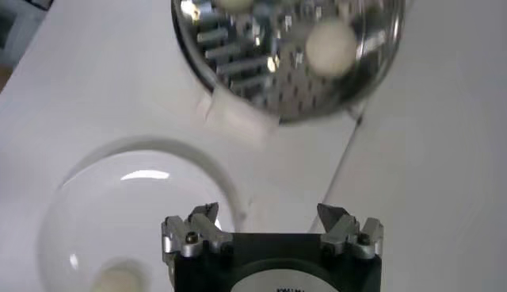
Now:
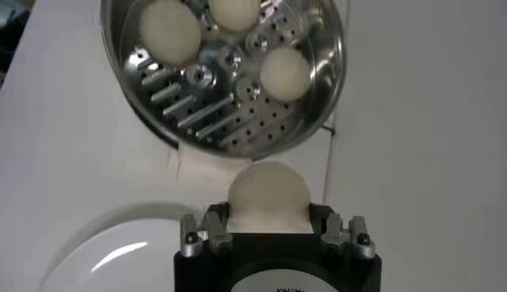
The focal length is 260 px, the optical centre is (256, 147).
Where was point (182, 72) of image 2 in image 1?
[232, 18]
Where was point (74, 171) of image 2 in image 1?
[106, 91]
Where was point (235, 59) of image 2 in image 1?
[286, 19]
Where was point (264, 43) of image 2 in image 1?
[319, 12]
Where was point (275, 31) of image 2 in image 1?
[333, 4]
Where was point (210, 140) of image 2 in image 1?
[242, 93]
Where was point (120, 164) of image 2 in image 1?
[149, 96]
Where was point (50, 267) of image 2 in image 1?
[70, 172]
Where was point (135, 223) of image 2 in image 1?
[152, 153]
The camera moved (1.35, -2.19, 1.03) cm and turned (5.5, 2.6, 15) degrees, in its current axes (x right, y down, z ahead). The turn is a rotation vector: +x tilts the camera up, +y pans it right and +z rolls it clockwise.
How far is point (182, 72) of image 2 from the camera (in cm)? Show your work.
Same point in image 1: (232, 18)
Lens distortion: small
Without the rotation = (232, 18) rotated by (-5.5, -2.6, -15) degrees = (193, 58)
Shift in y = 58 - 72 = -14 px
Pixels from centre = 58 - 147 = -89 px
Depth = (focal length * move down - pixels from centre * move ahead) / shift = (260 * (-2.19) - (-89) * 1.03) / (-14) = (-569.4 - (-91.67)) / (-14) = -477.73 / (-14) = 34.1 cm
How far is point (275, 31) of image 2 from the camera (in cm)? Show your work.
Same point in image 1: (333, 4)
Lens distortion: small
Without the rotation = (333, 4) rotated by (-5.5, -2.6, -15) degrees = (283, 23)
Shift in x = 283 - 275 = 8 px, too small to triangulate
Depth by eye: about 39.9 cm
